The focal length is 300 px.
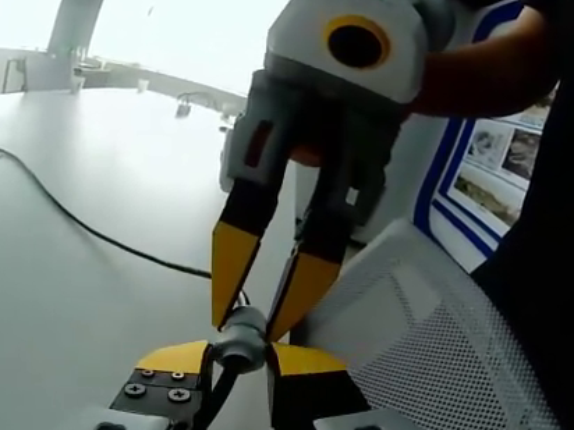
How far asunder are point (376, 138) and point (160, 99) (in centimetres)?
180.6

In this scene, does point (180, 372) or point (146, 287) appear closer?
point (180, 372)

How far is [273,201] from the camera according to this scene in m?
0.14

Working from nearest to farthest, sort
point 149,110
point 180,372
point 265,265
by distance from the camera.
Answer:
point 180,372 < point 265,265 < point 149,110

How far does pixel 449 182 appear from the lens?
182.1 cm

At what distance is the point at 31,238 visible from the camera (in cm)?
24.6

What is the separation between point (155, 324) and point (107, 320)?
0.05 metres

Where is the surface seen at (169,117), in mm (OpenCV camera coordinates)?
(-501, -429, 1161)

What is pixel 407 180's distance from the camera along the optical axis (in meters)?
2.28

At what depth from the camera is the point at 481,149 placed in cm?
159.2

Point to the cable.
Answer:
(215, 395)

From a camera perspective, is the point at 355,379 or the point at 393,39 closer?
the point at 393,39

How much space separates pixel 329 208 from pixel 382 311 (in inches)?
7.43

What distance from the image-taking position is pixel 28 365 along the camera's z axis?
0.14 metres

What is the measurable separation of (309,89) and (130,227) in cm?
32.3

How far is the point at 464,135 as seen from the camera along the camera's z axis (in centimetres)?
174.7

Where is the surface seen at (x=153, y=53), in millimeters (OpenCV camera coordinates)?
(-1214, -1564, 2309)

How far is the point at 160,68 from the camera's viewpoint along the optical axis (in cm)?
236.0
